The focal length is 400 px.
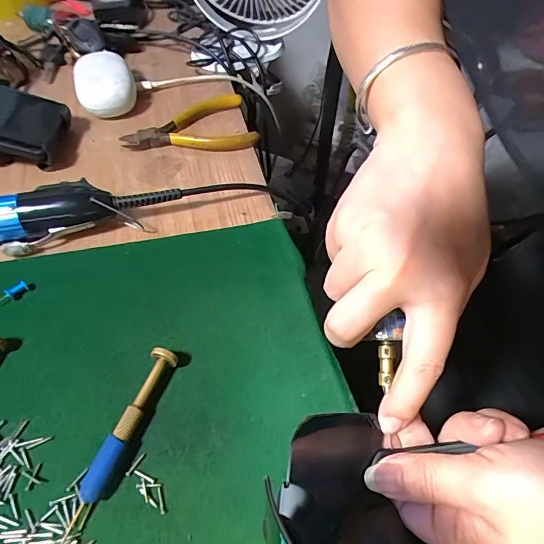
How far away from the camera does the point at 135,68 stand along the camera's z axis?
1.522ft

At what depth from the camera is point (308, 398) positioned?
0.737 feet

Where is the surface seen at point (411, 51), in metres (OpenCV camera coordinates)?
(0.072, -0.114, 0.207)

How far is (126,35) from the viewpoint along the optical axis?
1.572 ft

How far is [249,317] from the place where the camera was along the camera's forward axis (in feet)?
0.85

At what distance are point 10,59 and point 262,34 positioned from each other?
0.29 meters

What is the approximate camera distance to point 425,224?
0.579 ft

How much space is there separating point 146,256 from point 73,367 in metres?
0.09

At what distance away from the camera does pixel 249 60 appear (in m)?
0.46

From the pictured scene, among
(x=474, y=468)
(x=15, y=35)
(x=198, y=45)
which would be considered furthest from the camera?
(x=15, y=35)

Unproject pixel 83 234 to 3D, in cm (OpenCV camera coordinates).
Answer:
(-14.0, -2.8, 29.9)

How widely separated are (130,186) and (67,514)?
24.4 cm

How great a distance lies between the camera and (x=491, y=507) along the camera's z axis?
0.518 ft

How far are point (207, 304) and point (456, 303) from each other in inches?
5.97

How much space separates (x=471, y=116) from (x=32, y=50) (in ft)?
1.73

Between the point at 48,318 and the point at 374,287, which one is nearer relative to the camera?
the point at 374,287

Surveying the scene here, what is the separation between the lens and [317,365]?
0.775 feet

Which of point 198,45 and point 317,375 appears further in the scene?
point 198,45

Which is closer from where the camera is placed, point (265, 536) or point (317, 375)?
point (265, 536)

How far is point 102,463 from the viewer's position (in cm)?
19.6

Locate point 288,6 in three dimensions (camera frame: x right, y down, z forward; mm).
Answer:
(19, -313, 474)

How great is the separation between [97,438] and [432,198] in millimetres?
207

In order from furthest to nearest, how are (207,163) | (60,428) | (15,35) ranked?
(15,35)
(207,163)
(60,428)
